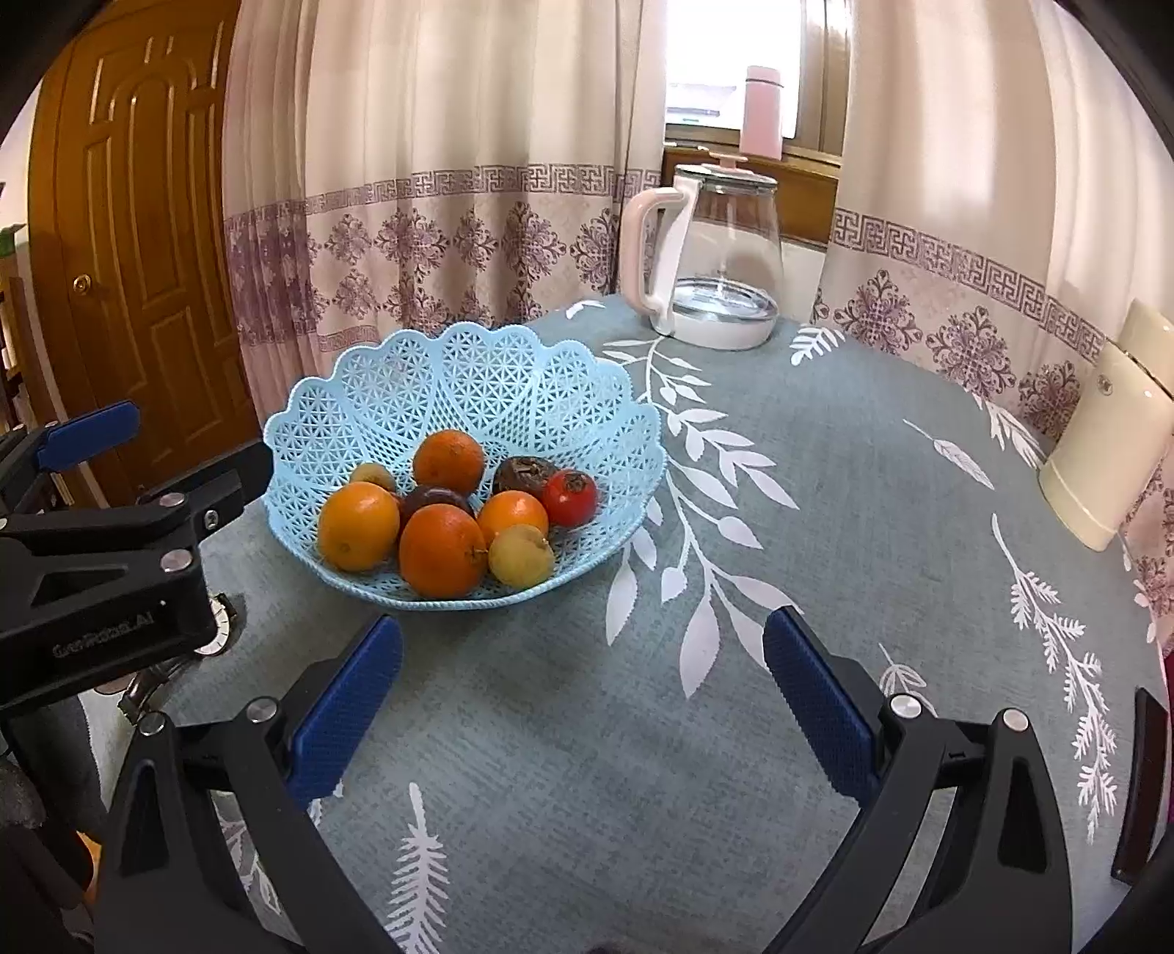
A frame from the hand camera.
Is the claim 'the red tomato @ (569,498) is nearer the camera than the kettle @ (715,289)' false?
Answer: no
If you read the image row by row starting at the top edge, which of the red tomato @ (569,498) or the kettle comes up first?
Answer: the kettle
